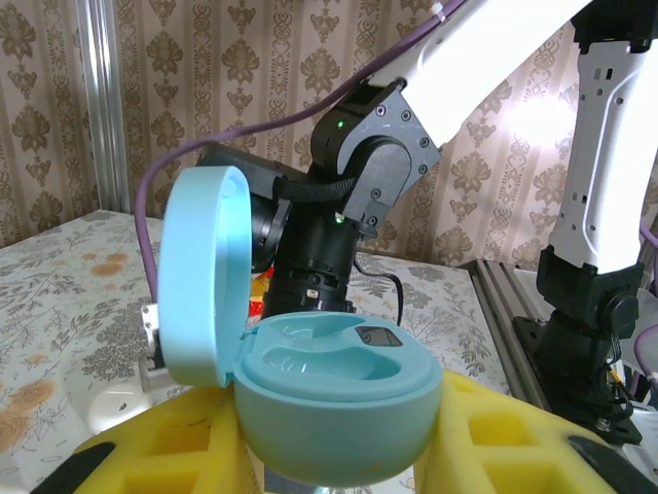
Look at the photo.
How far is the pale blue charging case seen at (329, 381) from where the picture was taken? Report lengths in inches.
2.5 inches
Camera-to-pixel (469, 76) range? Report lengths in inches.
10.1 inches
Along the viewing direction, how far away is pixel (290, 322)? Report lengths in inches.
3.6 inches
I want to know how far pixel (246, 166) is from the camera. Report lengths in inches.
9.5 inches
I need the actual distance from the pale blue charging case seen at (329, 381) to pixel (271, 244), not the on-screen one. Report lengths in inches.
7.9 inches
